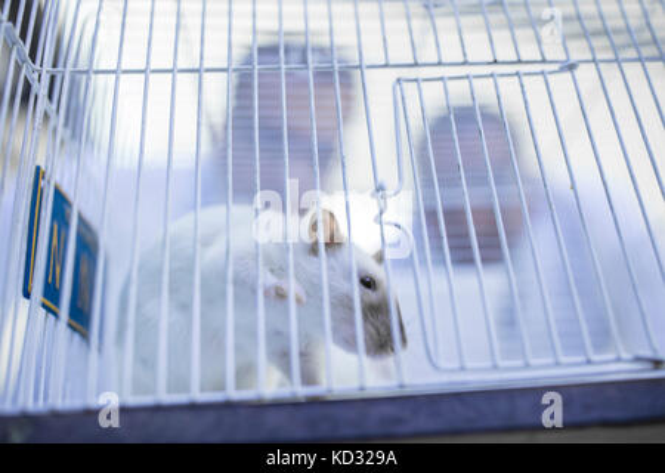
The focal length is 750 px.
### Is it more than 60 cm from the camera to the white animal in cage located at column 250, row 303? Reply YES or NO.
NO

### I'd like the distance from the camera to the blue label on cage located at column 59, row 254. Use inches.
16.1 in

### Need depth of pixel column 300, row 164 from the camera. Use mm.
609 mm

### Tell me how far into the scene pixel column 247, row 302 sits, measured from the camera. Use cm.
45.5 cm

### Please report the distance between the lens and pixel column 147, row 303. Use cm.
44.4 cm

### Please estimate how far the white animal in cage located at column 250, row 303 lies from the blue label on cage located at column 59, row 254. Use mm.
113 mm

